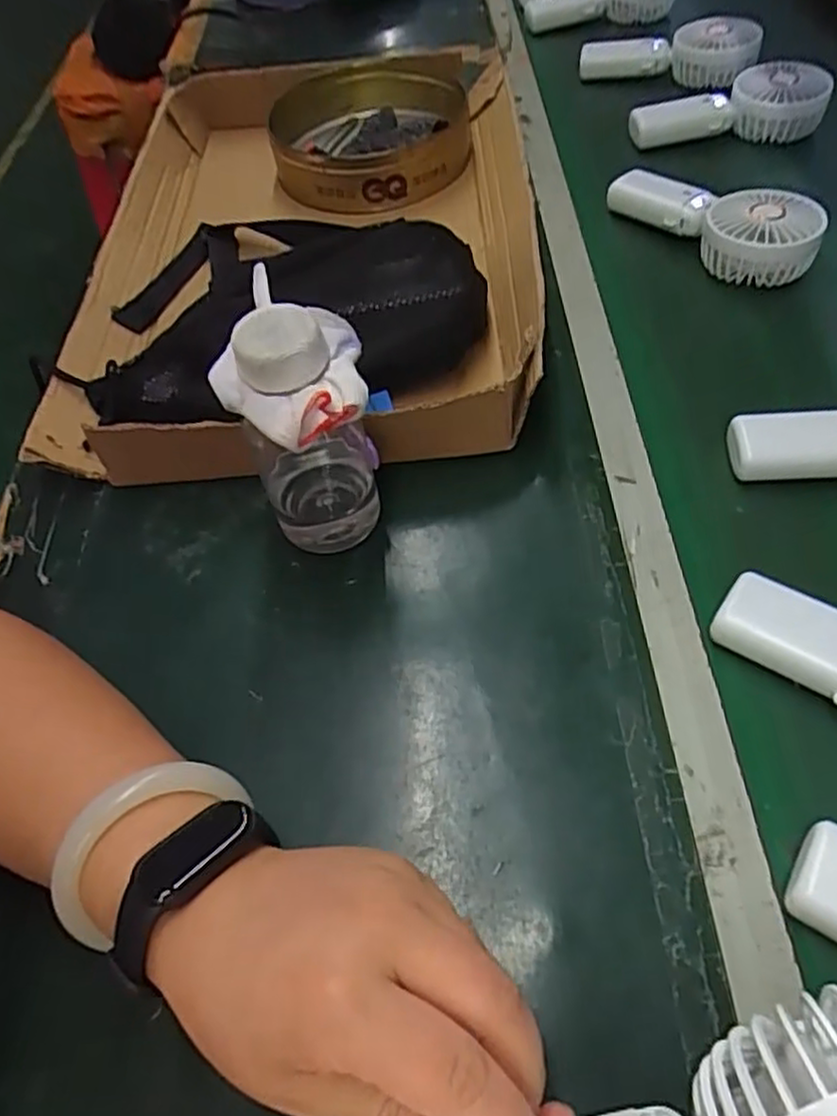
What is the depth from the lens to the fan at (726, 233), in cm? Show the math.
Edges: (606, 202), (825, 233)
Real size across the view ≈ 19.0 cm
Size in pixels = sqrt((825 - 606)^2 + (233 - 202)^2) = 221 px
Focal length ≈ 710 px
Depth = focal length * real size / size in pixels = 710 * 19.0 / 221 = 61.0 cm
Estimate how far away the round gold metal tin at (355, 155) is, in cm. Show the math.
Edges: (269, 138), (472, 138)
Real size across the view ≈ 19.9 cm
Size in pixels = 472 - 269 = 203 px
Depth = focal length * real size / size in pixels = 710 * 19.9 / 203 = 69.6 cm
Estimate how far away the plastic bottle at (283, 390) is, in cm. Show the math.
Edges: (252, 270), (376, 523)
Real size across the view ≈ 15.6 cm
Size in pixels = sqrt((376 - 252)^2 + (523 - 270)^2) = 282 px
Depth = focal length * real size / size in pixels = 710 * 15.6 / 282 = 39.3 cm
